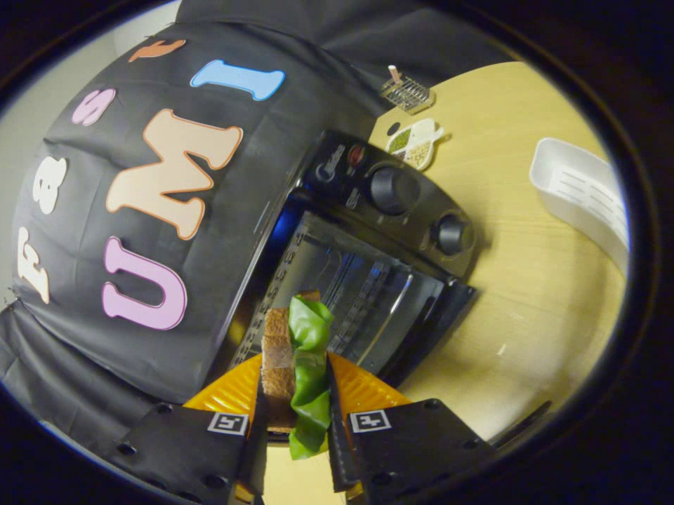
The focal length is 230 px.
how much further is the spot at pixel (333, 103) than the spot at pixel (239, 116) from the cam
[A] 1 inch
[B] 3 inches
B

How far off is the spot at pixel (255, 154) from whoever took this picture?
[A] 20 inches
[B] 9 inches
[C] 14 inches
A

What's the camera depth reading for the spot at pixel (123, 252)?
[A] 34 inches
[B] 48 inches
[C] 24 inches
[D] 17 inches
D

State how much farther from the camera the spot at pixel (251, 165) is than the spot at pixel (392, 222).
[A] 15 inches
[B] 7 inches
A

